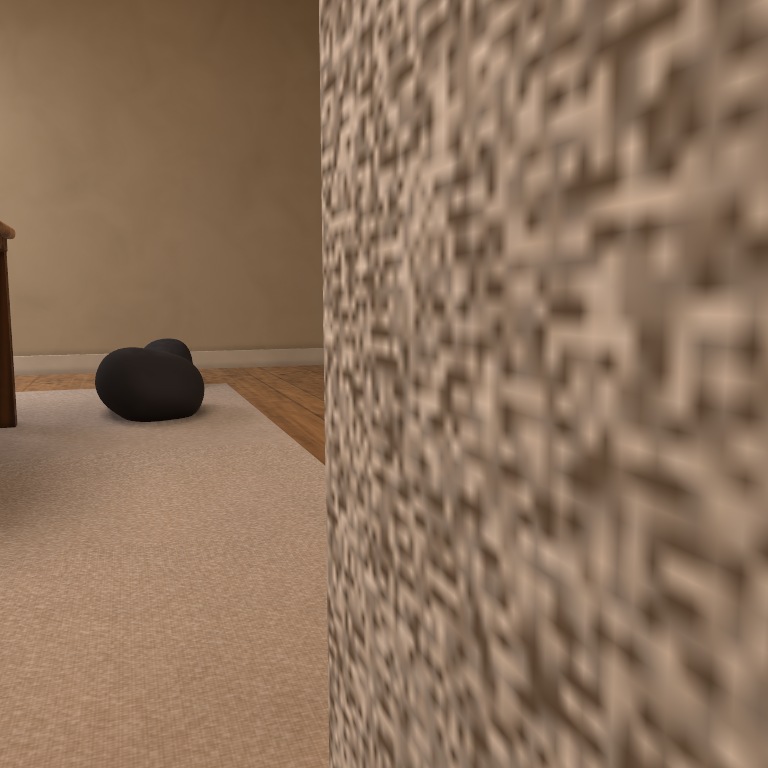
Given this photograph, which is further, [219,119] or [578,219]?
[219,119]

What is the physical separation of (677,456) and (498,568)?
0.202 ft

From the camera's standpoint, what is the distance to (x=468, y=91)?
158 millimetres

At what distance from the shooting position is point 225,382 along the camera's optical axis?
426.2 cm

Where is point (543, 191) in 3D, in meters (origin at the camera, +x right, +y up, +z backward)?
(0.028, 0.034, -0.132)

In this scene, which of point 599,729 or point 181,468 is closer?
point 599,729

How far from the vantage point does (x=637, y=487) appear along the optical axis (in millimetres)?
111

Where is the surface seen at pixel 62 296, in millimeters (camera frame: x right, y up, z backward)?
(-2080, 566, -4772)

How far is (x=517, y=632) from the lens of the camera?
0.485 feet

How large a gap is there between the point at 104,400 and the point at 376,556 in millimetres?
2810

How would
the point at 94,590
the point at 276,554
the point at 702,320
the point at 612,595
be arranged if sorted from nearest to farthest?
1. the point at 702,320
2. the point at 612,595
3. the point at 94,590
4. the point at 276,554

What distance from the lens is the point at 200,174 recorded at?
16.307 ft

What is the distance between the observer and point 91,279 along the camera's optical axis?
4.818m

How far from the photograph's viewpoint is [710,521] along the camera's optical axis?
0.318 feet

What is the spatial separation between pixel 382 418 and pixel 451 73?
0.324 feet

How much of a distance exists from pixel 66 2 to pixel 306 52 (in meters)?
1.534

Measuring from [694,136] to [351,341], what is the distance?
16.1cm

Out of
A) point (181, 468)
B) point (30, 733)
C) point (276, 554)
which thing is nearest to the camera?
point (30, 733)

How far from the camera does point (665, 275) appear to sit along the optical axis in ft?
0.338

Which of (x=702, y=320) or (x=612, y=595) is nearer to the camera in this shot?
(x=702, y=320)

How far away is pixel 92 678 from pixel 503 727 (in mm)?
891

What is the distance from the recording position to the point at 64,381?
434.7cm

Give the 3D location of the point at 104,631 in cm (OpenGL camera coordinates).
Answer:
(-39.2, -34.7, -103.3)
